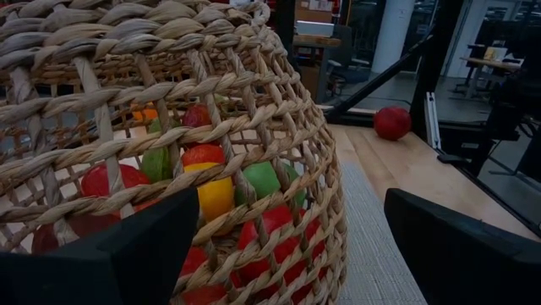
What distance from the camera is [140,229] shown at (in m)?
0.069

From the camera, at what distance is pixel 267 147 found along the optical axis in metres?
0.156

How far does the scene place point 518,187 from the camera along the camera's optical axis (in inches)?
83.27

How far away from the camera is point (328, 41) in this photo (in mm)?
2294

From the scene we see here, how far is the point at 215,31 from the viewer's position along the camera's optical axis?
162 millimetres

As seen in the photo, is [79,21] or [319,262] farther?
[319,262]

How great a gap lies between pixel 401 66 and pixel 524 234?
18.78 inches

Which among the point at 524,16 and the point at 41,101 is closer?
the point at 41,101

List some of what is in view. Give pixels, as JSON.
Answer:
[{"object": "yellow-and-red pepper", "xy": [211, 185]}]

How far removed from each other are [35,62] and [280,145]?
13.1cm

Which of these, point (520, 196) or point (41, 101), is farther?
point (520, 196)

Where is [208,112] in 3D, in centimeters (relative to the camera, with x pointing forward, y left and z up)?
(15.0, 3.5, 2.3)

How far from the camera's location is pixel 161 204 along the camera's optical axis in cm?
8.7

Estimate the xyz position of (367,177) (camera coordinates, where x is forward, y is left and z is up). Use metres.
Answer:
(0.498, -0.173, -0.042)

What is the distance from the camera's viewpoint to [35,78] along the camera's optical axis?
0.476 ft

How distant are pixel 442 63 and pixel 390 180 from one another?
1.232 feet

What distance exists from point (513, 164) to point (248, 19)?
3.027 m

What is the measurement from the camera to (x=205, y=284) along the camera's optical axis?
14.6cm
